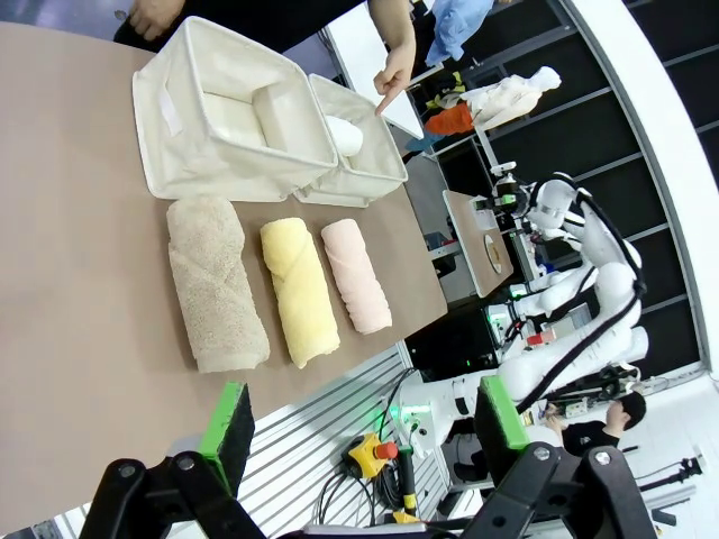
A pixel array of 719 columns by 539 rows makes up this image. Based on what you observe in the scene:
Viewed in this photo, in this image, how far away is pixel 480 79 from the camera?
4.284 meters

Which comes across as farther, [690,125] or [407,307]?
[690,125]

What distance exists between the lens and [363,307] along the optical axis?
0.746 m

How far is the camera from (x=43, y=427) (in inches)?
10.98

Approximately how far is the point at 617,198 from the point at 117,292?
4592 mm

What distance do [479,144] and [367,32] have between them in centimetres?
324.2

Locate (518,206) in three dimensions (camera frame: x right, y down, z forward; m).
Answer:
(0.476, -0.208, 1.140)

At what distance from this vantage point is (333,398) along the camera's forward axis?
0.866m

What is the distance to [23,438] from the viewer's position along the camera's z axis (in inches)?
10.09

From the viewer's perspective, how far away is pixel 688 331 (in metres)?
3.388

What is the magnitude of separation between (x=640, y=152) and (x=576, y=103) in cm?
88.4

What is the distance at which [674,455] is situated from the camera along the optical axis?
234.0cm

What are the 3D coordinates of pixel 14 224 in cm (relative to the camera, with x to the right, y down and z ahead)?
(-35.1, -5.3, 30.7)

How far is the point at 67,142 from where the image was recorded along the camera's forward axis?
38.2cm

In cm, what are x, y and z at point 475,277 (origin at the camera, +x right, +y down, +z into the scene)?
(61.0, 1.0, 206.3)

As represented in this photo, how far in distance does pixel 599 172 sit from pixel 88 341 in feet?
15.184

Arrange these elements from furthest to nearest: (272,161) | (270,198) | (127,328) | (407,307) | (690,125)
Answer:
(690,125) > (407,307) > (270,198) > (272,161) > (127,328)

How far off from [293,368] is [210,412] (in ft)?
0.552

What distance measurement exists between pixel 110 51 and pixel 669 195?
181.06 inches

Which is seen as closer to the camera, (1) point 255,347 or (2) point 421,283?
(1) point 255,347

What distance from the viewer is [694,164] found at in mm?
3053

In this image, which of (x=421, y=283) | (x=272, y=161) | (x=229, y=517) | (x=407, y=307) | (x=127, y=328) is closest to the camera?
(x=229, y=517)

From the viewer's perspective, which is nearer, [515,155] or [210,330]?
[210,330]
